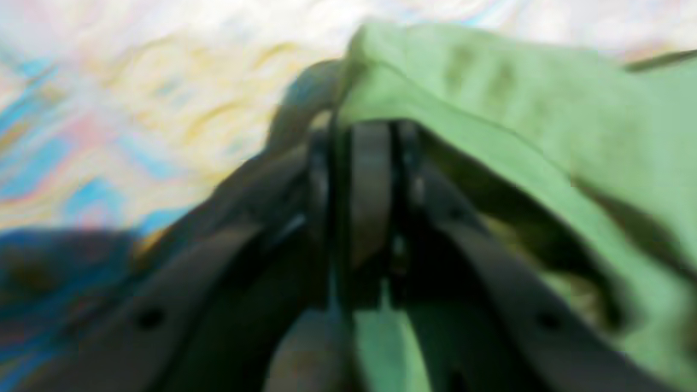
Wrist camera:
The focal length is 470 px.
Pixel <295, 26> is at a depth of 16.0 cm.
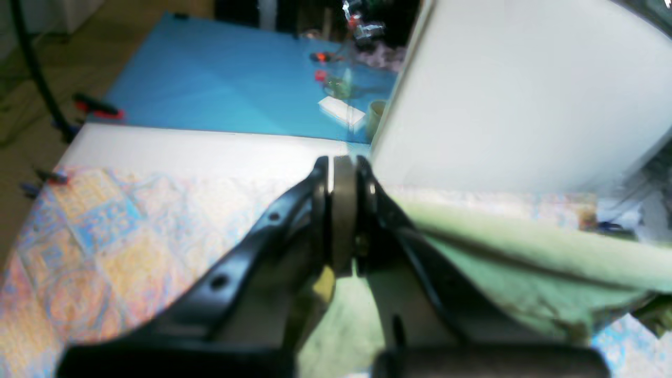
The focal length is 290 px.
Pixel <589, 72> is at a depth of 51.6 cm.
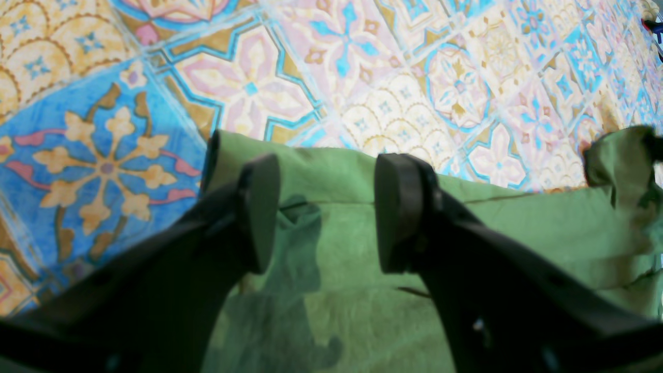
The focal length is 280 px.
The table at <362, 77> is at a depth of 22.2 cm.
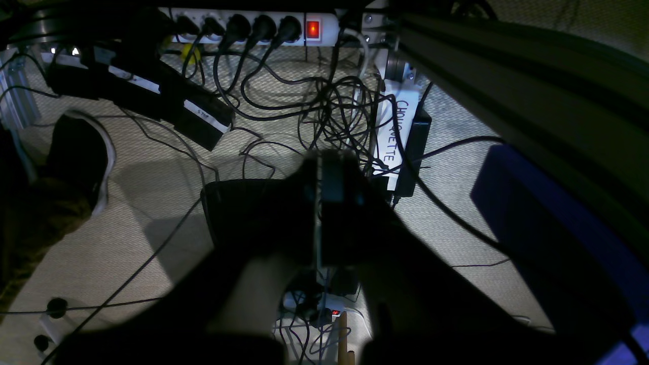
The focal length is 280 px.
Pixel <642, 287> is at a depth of 9.6 cm.
